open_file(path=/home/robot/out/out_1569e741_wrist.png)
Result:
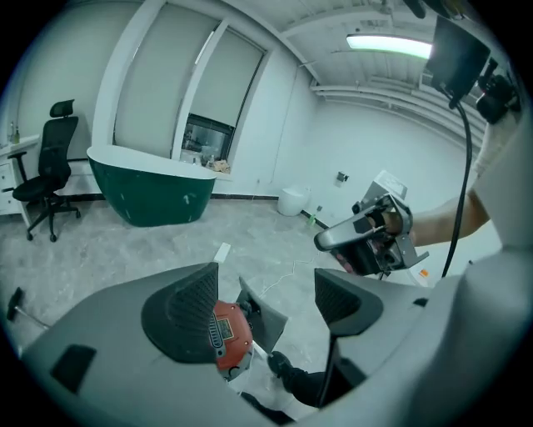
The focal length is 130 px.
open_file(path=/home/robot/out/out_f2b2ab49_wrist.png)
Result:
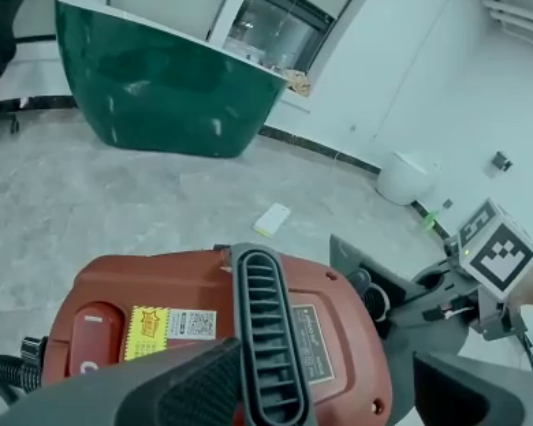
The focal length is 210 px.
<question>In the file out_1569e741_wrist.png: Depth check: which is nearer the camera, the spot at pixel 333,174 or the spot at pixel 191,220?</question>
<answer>The spot at pixel 191,220.</answer>
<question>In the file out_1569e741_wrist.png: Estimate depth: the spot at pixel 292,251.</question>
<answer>Approximately 1.43 m.</answer>
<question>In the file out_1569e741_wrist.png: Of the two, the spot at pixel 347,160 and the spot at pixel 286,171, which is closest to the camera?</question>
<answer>The spot at pixel 347,160.</answer>
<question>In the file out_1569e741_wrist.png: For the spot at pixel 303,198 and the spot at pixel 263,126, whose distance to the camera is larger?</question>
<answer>The spot at pixel 303,198.</answer>
